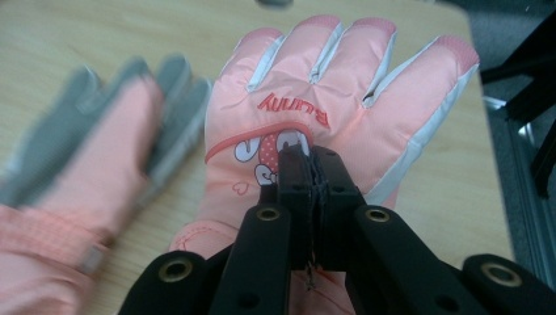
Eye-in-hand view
camera range to the surface at (350, 246) (metres)	0.08
camera range to the pink glove at (340, 84) (metres)	0.14
camera range to the surface at (340, 162) (metres)	0.10
camera range to the surface at (134, 217) (metres)	0.19
camera range to the surface at (175, 108) (metres)	0.22
camera range to the surface at (512, 290) (metres)	0.05
the surface at (424, 221) depth (from camera) (metres)	0.22
